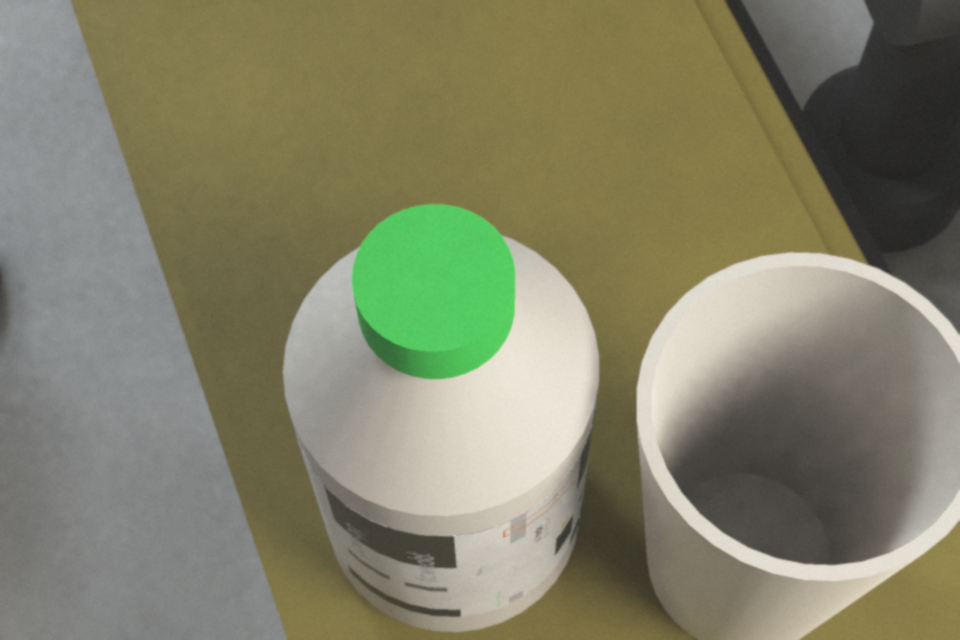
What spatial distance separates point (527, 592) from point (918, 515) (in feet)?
0.328

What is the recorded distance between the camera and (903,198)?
0.603 m

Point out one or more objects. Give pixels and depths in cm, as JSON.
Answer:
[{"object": "bottle", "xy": [445, 417], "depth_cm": 31.2}]

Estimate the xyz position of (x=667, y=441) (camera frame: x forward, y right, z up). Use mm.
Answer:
(373, 43, -28)

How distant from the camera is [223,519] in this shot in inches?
23.29

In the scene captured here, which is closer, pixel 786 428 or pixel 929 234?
pixel 786 428

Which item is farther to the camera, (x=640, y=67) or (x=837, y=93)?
(x=837, y=93)

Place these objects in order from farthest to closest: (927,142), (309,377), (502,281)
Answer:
(927,142) > (309,377) > (502,281)

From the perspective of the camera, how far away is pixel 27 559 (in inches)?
23.08

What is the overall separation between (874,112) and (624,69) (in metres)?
0.140

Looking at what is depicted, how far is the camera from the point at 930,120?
1.868 ft

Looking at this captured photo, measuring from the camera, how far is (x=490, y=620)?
1.325 feet

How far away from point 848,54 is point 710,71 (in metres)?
0.216

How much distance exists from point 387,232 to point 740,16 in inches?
12.06

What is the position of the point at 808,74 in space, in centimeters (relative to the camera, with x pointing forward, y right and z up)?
(66.7, 13.4, 10.0)

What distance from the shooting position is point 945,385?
1.095 feet

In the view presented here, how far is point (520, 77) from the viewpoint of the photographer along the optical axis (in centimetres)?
47.6

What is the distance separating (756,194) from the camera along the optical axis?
0.459m
